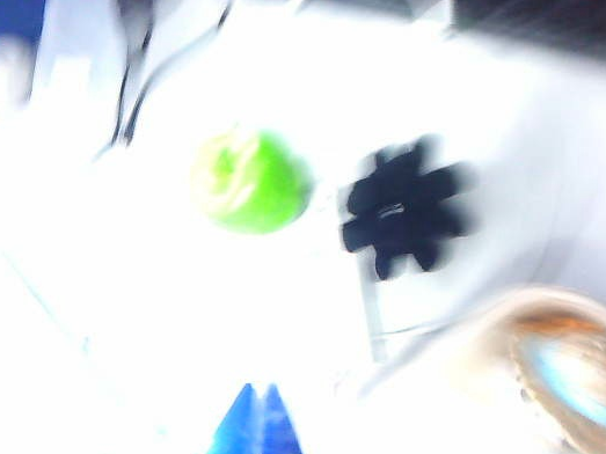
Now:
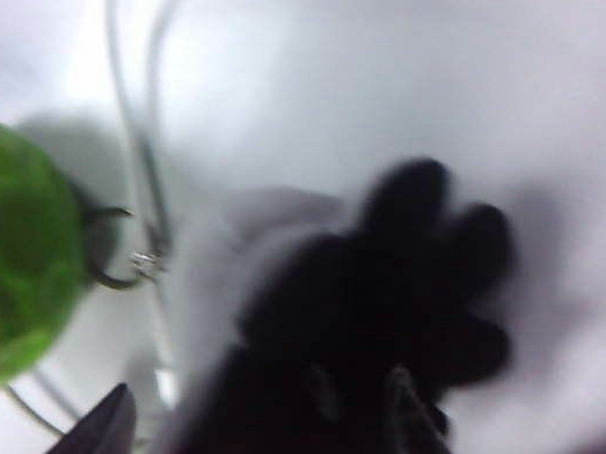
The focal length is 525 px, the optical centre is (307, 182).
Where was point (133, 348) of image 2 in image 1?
[313, 242]
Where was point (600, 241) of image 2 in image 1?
[505, 183]
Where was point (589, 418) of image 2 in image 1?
[504, 256]
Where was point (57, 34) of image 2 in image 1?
[299, 118]
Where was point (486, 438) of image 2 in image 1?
[462, 269]
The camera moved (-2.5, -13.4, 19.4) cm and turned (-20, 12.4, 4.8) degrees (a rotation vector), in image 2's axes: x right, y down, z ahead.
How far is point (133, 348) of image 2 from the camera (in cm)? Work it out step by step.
Same point in image 1: (313, 242)
Lens distortion: small
Corrected for the turn = (313, 242) rotated by (20, -12.4, -4.8) degrees = (193, 59)
Disparity in y = 59 − 348 = -289 px
Pixels from centre = 59 − 182 = -123 px
Depth = (focal length × move down − pixels from centre × move ahead) / disparity = (525 × (-13.4) − (-123) × 19.4) / (-289) = (-7035 − (-2386.2)) / (-289) = -4648.8 / (-289) = 16.1 cm
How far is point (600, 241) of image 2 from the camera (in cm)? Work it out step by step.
Same point in image 1: (505, 183)
Lens distortion: small
Corrected for the turn = (505, 183) rotated by (20, -12.4, -4.8) degrees = (383, -15)
Disparity in y = -15 − 241 = -256 px
Pixels from centre = -15 − 182 = -197 px
Depth = (focal length × move down − pixels from centre × move ahead) / disparity = (525 × (-13.4) − (-197) × 19.4) / (-256) = (-7035 − (-3821.8)) / (-256) = -3213.2 / (-256) = 12.6 cm
